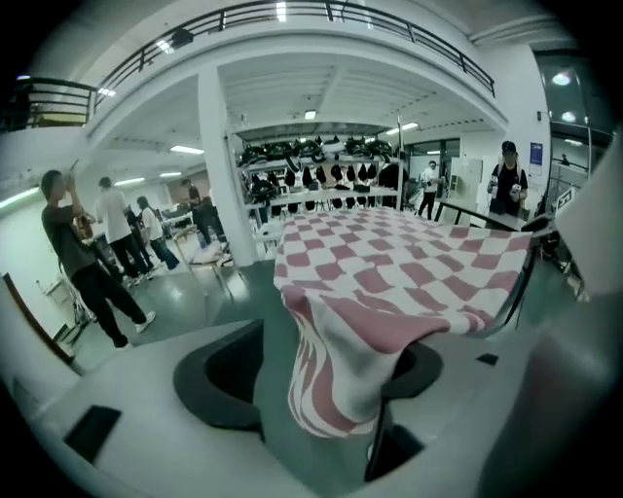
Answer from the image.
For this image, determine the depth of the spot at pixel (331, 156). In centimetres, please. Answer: About 134.5 centimetres
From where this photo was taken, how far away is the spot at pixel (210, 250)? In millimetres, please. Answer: About 1213 millimetres
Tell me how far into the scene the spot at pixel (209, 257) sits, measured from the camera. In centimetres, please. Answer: About 113.0 centimetres
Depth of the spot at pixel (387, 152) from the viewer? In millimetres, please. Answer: About 1450 millimetres
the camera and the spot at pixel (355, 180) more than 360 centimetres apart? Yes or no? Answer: No
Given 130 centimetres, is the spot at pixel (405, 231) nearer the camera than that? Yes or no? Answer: Yes
